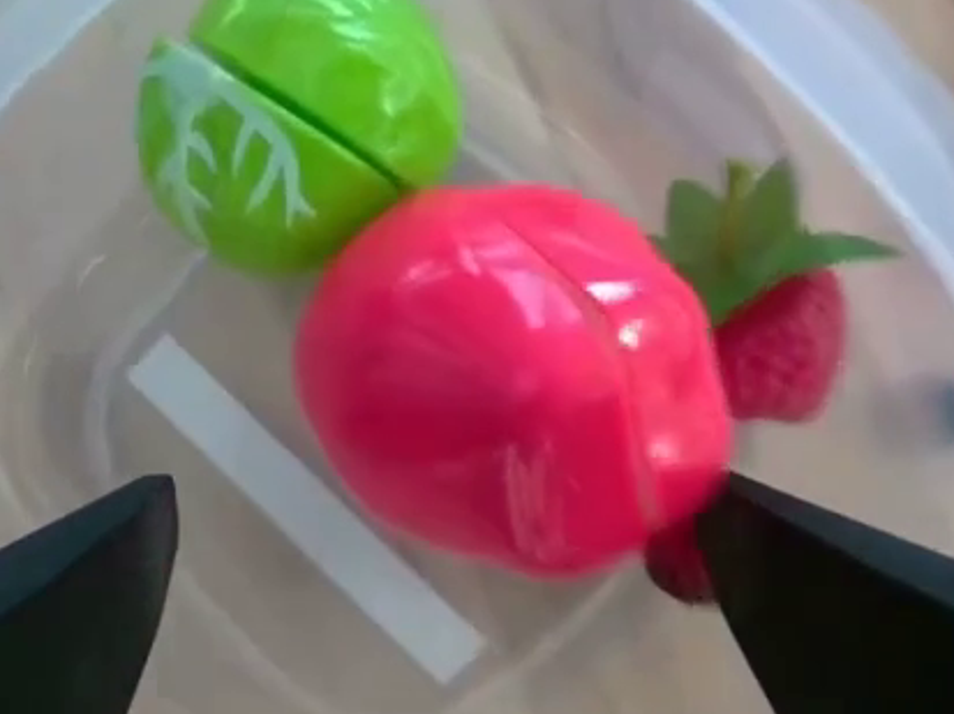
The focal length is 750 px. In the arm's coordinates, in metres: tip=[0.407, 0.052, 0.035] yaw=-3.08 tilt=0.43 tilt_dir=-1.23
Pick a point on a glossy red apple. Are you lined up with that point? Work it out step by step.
Glossy red apple: at (511, 396)
Going straight down, the gripper lands at: (449, 505)
Error right in the picture ~ 0.007 m
Error up in the picture ~ 0.015 m
Picture right, in the arm's axes = (cos(yaw), sin(yaw)) = (cos(-3.08), sin(-3.08)) = (-0.998, -0.062)
Picture up, in the arm's axes = (-sin(yaw), cos(yaw)) = (0.062, -0.998)
Move = error right * picture right + error up * picture up = 0.007 * (-0.998, -0.062) + 0.015 * (0.062, -0.998) = (-0.006, -0.015) m
Target = tip + move = (0.407, 0.052) + (-0.006, -0.015) = (0.401, 0.037) m
Length of the move = sqrt((-0.006)**2 + (-0.015)**2) = 0.016 m
Lined up (within 0.02 m)? 0.016 < 0.02, so yes
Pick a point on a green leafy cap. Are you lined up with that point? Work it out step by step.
Green leafy cap: at (738, 246)
Going straight down, the gripper lands at: (449, 505)
Error right in the picture ~ 0.049 m
Error up in the picture ~ 0.042 m
Picture right, in the arm's axes = (cos(yaw), sin(yaw)) = (cos(-3.08), sin(-3.08)) = (-0.998, -0.062)
Picture up, in the arm's axes = (-sin(yaw), cos(yaw)) = (0.062, -0.998)
Move = error right * picture right + error up * picture up = 0.049 * (-0.998, -0.062) + 0.042 * (0.062, -0.998) = (-0.046, -0.045) m
Target = tip + move = (0.407, 0.052) + (-0.046, -0.045) = (0.361, 0.007) m
Length of the move = sqrt((-0.046)**2 + (-0.045)**2) = 0.064 m
Lined up (within 0.02 m)? 0.064 >= 0.02, so no
